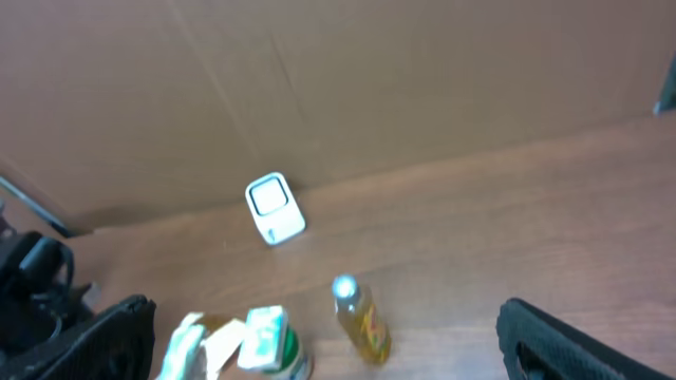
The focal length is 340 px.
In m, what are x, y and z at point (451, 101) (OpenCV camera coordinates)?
(0.225, -0.168, 0.660)

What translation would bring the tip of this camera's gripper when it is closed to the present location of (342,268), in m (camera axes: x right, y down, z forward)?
(0.014, 0.109, 0.523)

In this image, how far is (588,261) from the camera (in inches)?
19.36

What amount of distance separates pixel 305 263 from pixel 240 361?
0.812 feet

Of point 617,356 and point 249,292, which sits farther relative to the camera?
point 249,292

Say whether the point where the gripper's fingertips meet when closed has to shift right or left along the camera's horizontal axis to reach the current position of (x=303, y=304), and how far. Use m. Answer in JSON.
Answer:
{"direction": "left", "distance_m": 0.054}

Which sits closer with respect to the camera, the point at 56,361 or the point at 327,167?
the point at 56,361

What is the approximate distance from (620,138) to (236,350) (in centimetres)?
78.8

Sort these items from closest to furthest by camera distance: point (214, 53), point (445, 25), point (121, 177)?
point (445, 25)
point (214, 53)
point (121, 177)

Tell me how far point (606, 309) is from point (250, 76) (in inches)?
26.24

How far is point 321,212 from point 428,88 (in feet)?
1.091

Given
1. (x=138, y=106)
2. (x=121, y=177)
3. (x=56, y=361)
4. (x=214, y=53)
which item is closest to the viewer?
(x=56, y=361)

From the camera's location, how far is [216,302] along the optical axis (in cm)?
65.2

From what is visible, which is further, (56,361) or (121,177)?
(121,177)

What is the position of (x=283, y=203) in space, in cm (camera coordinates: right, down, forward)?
(-10.5, 3.0, 70.2)

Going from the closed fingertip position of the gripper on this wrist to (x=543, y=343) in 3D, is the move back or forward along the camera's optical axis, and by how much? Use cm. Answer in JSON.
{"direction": "back", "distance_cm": 1.9}

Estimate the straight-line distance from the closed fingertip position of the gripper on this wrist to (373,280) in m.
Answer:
0.506

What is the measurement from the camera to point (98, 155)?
817mm

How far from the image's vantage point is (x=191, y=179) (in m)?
0.843

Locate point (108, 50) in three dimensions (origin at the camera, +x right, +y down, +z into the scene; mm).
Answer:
(-425, -260, 635)

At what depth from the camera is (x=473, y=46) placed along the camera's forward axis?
590 mm

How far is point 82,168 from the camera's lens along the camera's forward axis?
85.2cm

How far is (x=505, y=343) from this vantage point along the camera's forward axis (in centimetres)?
9.2

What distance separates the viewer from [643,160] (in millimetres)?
586

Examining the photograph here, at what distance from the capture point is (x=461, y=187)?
0.674 metres

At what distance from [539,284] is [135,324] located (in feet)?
1.776

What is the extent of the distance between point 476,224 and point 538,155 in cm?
21.2
